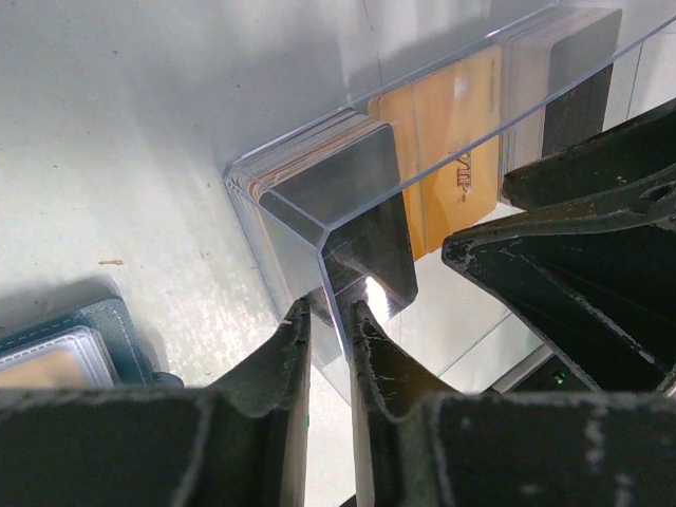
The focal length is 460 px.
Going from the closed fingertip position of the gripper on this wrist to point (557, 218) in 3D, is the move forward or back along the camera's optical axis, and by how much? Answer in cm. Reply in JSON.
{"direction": "back", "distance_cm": 2.3}

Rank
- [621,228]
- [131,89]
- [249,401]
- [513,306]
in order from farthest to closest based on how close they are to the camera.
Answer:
[513,306] → [131,89] → [621,228] → [249,401]

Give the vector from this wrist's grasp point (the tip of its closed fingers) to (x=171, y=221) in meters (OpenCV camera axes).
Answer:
(-0.055, -0.030, 0.005)

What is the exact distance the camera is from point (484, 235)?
149 millimetres

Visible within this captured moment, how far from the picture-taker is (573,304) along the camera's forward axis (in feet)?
0.452

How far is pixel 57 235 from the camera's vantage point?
0.134 metres

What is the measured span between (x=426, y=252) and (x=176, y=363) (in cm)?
13.0

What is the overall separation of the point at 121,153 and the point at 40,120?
22mm

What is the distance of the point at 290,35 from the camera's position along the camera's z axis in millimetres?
151

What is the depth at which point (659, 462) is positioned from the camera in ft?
0.101

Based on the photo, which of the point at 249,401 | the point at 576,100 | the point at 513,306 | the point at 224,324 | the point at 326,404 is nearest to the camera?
the point at 249,401

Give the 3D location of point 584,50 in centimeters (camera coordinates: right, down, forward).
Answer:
(10.6, -8.7, 19.4)

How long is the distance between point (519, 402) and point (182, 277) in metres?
0.149

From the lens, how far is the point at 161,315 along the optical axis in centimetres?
16.6

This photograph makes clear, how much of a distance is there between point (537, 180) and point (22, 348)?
18.9 cm

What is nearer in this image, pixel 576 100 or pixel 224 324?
pixel 224 324

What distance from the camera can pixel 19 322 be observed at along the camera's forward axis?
5.44 inches

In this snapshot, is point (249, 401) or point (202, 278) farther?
point (202, 278)

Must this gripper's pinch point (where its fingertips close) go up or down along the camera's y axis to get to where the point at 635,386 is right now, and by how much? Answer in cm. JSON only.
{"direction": "down", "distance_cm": 1.9}

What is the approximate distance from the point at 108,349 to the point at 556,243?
14.7cm

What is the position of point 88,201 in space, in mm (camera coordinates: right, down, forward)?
(-75, -16, 135)

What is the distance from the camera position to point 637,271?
119mm

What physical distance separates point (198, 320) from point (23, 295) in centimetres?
5.9

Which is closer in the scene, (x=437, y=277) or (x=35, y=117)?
(x=35, y=117)

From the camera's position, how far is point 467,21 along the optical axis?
0.195 metres

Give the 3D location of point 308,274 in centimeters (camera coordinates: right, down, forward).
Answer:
(-0.8, 0.6, 12.8)

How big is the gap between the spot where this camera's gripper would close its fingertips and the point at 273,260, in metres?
0.033
